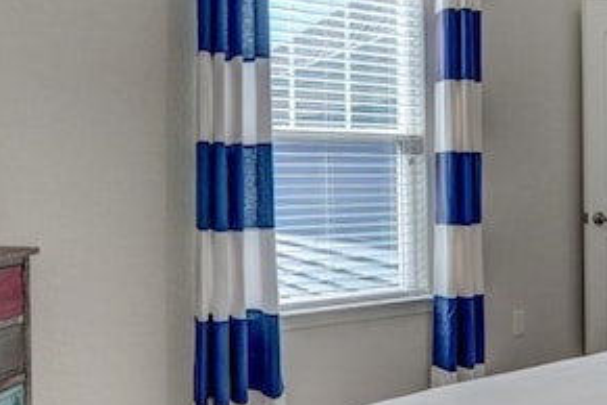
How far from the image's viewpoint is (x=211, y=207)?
8.90 ft

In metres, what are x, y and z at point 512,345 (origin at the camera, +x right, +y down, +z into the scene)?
(1.01, 0.69, 3.47)

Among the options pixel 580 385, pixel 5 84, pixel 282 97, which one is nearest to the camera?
pixel 580 385

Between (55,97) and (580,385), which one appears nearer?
(580,385)

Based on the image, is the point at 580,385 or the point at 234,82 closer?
the point at 580,385

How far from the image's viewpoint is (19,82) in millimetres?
2596

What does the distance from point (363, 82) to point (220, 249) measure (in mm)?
1013

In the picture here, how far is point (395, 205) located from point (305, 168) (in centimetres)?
48

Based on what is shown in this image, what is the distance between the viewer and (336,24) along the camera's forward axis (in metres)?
3.18

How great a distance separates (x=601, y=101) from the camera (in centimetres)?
367

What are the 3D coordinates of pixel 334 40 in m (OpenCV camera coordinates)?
(0.14, -0.66, 3.18)

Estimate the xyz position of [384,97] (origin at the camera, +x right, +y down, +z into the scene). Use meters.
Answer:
(0.36, -0.45, 3.29)

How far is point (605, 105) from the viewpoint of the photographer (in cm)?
367

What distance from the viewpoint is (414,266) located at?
3347 mm

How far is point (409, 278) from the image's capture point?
335cm

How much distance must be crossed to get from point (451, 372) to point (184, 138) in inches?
58.5

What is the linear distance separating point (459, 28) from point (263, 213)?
47.8 inches

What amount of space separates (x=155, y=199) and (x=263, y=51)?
2.20 feet

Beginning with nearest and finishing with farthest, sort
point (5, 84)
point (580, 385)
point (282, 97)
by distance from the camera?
1. point (580, 385)
2. point (5, 84)
3. point (282, 97)

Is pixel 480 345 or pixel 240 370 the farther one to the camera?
pixel 480 345

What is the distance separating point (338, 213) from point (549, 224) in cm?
116

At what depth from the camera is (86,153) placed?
268cm

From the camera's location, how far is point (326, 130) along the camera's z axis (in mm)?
3135
